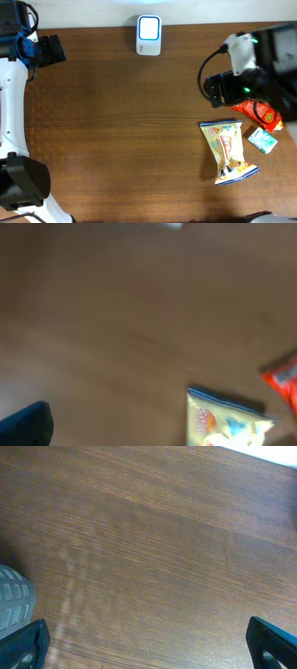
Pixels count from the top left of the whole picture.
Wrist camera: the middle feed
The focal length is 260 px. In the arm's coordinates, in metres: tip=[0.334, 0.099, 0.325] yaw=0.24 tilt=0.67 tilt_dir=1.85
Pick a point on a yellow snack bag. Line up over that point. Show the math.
Yellow snack bag: pixel (230, 433)
Spot straight below the gripper: (183, 392)
Error right in the image ≈ 0.067 m
Error up in the image ≈ -0.054 m
Image right, in the arm's axes = (cos(yaw), sin(yaw)) = (cos(0.24), sin(0.24)) = (0.971, 0.238)
Image up, in the arm's axes = (-sin(yaw), cos(yaw)) = (-0.238, 0.971)
Move = error right × image right + error up × image up = 0.067 × (0.971, 0.238) + (-0.054) × (-0.238, 0.971) = (0.078, -0.036) m
New position = tip + move = (0.334, 0.099) + (0.078, -0.036) = (0.412, 0.063) m
Length of the move = √(0.078² + (-0.036)²) = 0.086 m
Lined up to begin with (within 0.02 m)? 0.086 ≥ 0.02, so no
